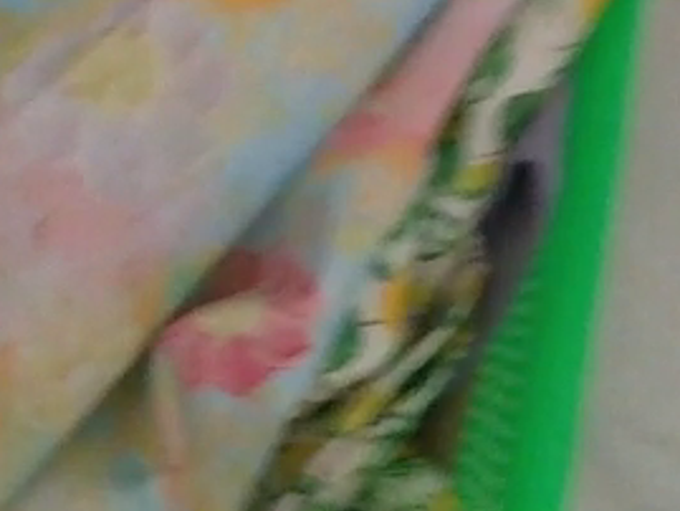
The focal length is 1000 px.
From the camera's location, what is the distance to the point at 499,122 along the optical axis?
289 millimetres

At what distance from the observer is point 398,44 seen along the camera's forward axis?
23.5cm

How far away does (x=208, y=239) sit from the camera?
0.218 meters

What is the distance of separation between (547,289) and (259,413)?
0.318 ft

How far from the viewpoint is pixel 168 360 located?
222mm

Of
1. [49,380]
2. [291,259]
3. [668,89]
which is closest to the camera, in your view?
[49,380]

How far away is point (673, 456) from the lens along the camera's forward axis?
0.358 metres

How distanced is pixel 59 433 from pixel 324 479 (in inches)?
2.90

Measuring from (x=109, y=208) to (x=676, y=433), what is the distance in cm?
24.0

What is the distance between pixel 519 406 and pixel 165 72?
135 mm

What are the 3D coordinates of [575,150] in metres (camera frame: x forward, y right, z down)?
(0.293, 0.071, -0.032)

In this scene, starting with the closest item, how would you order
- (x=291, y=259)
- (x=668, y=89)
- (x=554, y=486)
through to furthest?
1. (x=291, y=259)
2. (x=554, y=486)
3. (x=668, y=89)

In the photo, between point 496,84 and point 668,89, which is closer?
point 496,84

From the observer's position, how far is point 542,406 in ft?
0.885

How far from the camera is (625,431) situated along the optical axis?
1.185ft

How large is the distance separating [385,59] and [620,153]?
9.3cm

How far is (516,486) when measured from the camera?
0.868 ft

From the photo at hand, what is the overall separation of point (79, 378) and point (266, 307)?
44 mm

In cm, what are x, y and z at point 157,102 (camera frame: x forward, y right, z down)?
(21.2, -3.9, -3.3)

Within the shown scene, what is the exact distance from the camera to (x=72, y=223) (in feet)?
0.670

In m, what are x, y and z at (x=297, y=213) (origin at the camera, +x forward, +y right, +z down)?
(0.233, -0.010, -0.010)

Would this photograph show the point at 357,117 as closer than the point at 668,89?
Yes

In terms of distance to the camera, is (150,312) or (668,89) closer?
(150,312)
